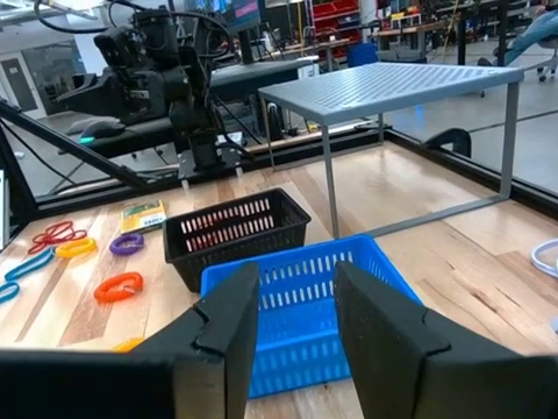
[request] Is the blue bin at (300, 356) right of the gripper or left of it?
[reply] right
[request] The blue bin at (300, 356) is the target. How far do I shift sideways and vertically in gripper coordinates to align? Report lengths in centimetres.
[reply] right by 1.5 cm / down by 12.2 cm
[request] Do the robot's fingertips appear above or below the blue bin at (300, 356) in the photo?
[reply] above
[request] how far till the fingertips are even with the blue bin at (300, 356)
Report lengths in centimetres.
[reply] 10.3 cm
